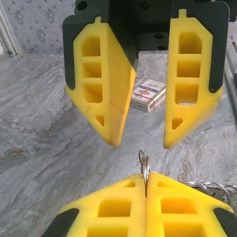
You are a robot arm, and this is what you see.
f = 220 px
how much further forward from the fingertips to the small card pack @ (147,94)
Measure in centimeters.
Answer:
About 32.1cm
